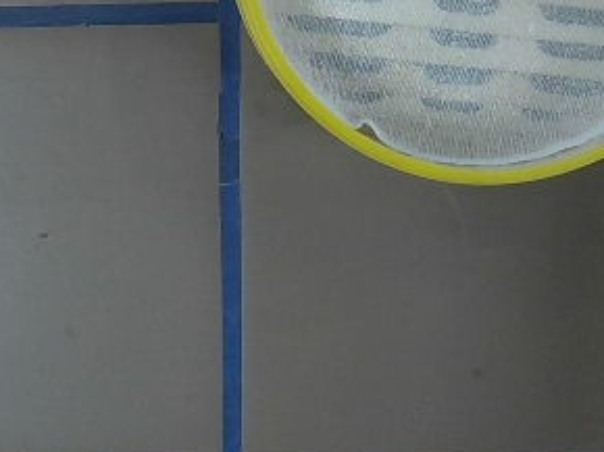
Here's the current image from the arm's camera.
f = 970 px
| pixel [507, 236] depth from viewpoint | 496 millimetres |
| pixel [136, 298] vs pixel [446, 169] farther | pixel [136, 298] |
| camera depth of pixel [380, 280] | 495 millimetres |
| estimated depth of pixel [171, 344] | 492 millimetres |
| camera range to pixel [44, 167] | 460 millimetres |
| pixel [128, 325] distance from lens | 487 millimetres |
